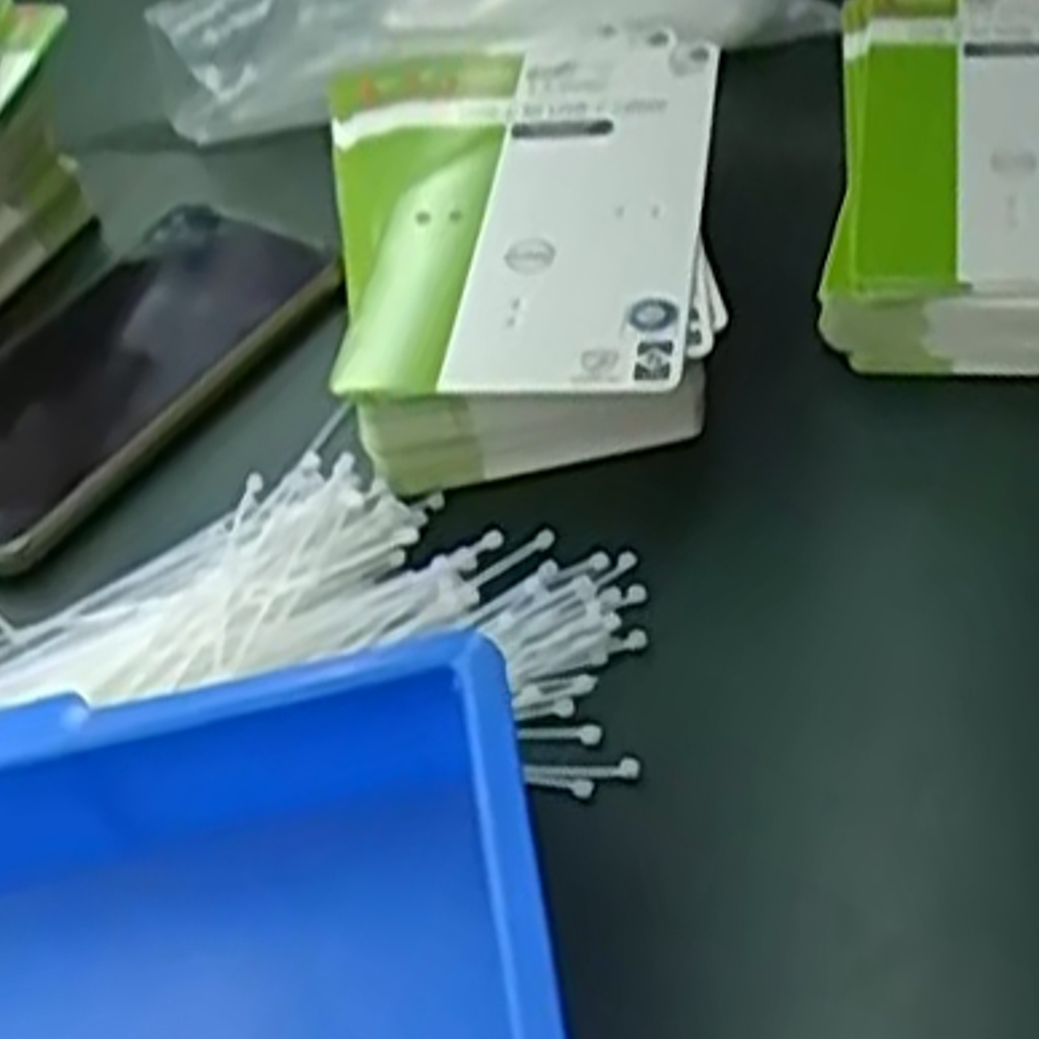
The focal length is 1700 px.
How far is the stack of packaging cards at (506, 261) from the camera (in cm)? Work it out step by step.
Opposite edges: (532, 51), (532, 474)
True size ≈ 13.5 cm
Size in the image = 474 − 51 = 423 px
Depth = focal length × true size ÷ size in the image = 1700 × 13.5 ÷ 423 = 54.3 cm
